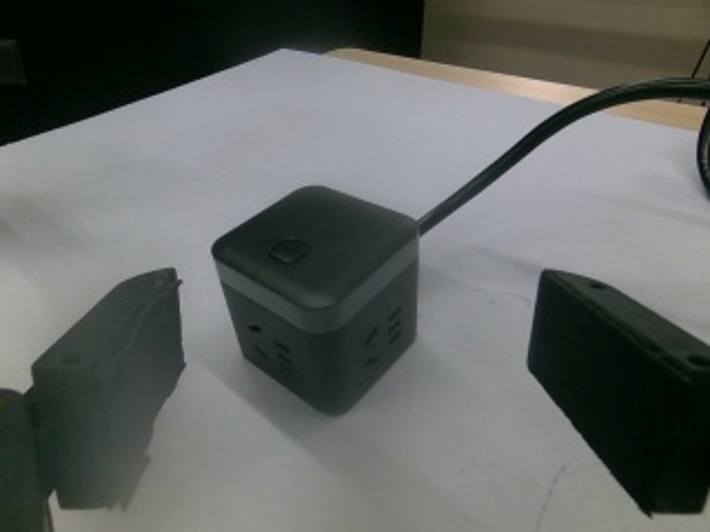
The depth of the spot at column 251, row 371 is 19.8 cm.
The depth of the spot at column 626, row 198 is 28.5 cm.
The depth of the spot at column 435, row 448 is 16.9 cm.
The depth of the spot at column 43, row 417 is 6.2 cm.
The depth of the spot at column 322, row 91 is 46.2 cm.
